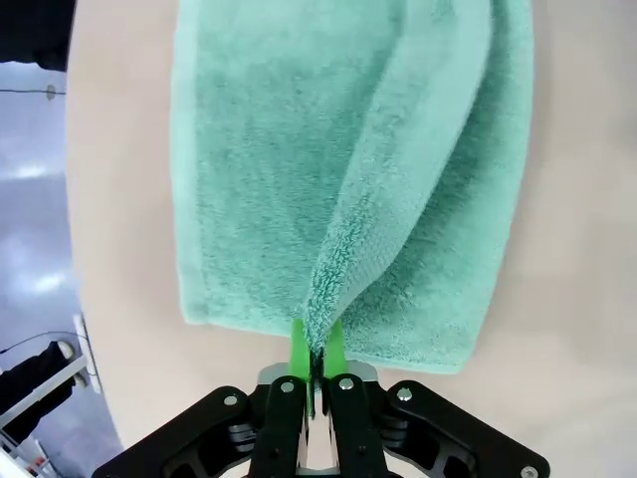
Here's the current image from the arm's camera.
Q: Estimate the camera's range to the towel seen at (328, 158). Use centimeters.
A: 18.9
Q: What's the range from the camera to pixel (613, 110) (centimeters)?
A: 14.4
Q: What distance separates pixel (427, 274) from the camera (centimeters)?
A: 19.0
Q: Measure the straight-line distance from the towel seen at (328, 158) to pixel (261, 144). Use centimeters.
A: 4.0
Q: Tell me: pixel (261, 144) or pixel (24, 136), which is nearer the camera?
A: pixel (261, 144)
